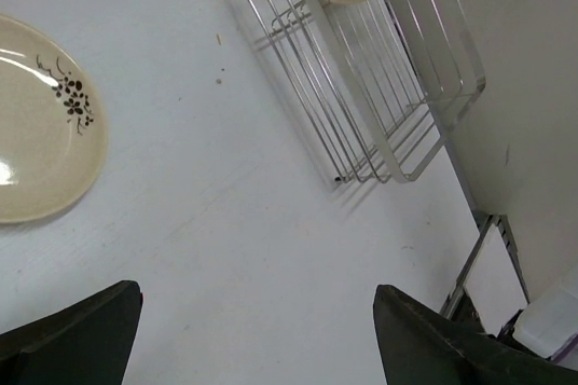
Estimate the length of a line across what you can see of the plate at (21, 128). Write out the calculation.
True span ≈ 15.1 cm
Edge pixels: (20, 22), (20, 221)
Span in pixels = 221 − 22 = 199 px
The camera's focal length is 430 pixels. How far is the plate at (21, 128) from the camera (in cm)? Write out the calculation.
Distance from the camera = focal length × true span / span in pixels = 430 × 15.1 / 199 = 32.6 cm
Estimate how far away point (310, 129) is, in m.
0.532
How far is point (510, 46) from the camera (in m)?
0.674
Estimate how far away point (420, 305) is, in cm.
11.9
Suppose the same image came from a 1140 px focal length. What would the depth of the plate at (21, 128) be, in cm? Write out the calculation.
Distance from the camera = focal length × true span / span in pixels = 1140 × 15.1 / 199 = 86.5 cm
